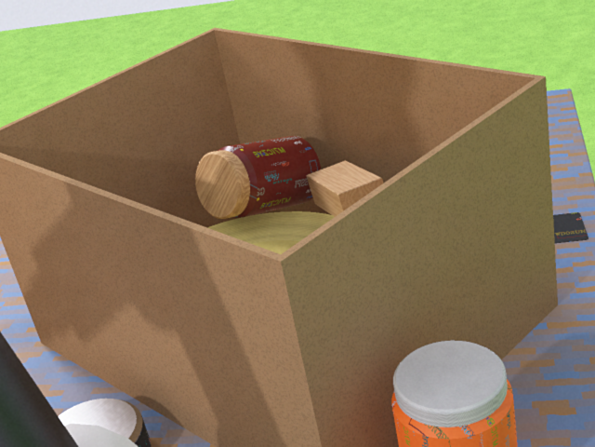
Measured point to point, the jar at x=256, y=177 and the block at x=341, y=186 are 3.3 inches apart.
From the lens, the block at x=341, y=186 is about 33.0 inches away.
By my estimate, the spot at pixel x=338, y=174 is 34.6 inches from the camera.
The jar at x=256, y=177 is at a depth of 34.2 inches.
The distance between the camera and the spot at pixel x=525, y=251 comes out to 30.9 inches.
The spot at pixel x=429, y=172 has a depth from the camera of 26.0 inches.
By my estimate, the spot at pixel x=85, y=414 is 30.7 inches from the camera.
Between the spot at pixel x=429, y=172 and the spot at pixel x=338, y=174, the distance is 8.8 inches.
